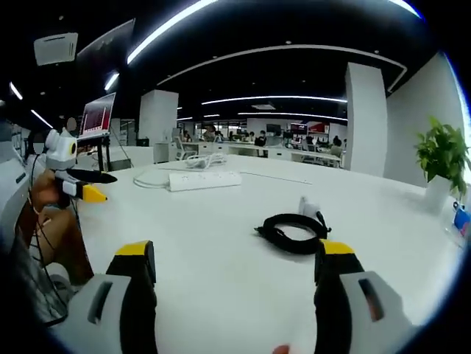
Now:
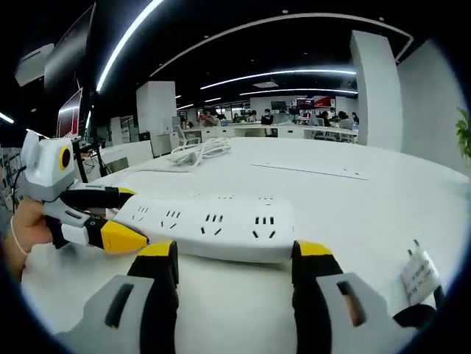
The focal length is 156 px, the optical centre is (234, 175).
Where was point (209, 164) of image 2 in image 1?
[214, 170]
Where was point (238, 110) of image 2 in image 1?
[235, 129]
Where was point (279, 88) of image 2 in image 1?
[276, 111]
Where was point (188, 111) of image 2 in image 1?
[186, 124]
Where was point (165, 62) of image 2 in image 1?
[173, 74]
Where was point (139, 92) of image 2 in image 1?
[144, 98]
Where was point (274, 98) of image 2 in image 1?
[270, 120]
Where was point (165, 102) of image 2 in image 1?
[167, 112]
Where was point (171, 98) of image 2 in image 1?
[173, 109]
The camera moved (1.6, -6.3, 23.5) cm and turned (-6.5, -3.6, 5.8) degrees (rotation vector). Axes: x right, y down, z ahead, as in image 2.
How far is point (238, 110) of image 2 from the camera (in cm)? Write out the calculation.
In image 1: (235, 129)
Lens distortion: small
Corrected for the turn = (235, 129) rotated by (6.5, 3.6, -5.8) degrees = (239, 109)
Shift in x = 239 - 238 = 1 px, too small to triangulate
Depth by eye ≈ 508.3 cm
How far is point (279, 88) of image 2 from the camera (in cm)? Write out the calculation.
In image 1: (276, 111)
Lens distortion: too large to triangulate
Depth by eye ≈ 461.8 cm
